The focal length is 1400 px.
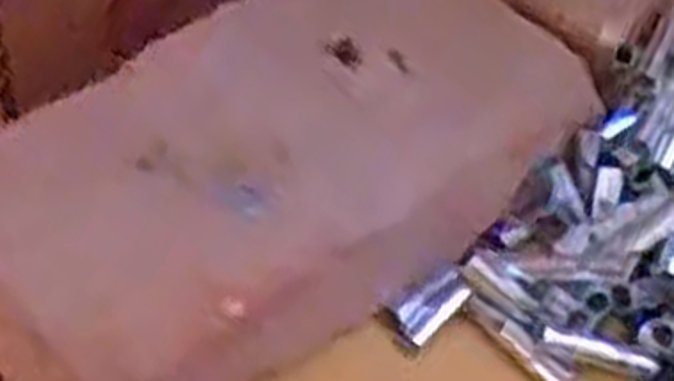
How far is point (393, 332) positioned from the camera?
1.594 ft

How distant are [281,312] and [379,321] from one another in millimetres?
58

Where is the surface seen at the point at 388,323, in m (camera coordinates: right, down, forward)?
(0.018, 0.046, 0.486)

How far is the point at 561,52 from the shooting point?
20.96 inches

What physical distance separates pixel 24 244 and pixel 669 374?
0.22 m

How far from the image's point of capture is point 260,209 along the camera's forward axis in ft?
1.47

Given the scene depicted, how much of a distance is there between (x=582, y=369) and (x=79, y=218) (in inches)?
6.95

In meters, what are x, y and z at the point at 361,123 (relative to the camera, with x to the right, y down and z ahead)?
(0.008, -0.022, 0.471)

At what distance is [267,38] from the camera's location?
492mm

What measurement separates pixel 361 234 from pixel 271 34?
9.2 cm

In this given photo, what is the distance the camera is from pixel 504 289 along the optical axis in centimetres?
48.4

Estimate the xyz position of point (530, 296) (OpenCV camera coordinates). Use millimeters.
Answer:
(66, 36, 483)

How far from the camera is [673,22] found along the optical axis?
525 mm

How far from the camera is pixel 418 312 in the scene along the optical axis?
1.592ft

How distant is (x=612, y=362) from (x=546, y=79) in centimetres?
11.1

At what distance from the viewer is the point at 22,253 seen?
433 millimetres

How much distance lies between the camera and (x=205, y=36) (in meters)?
0.48
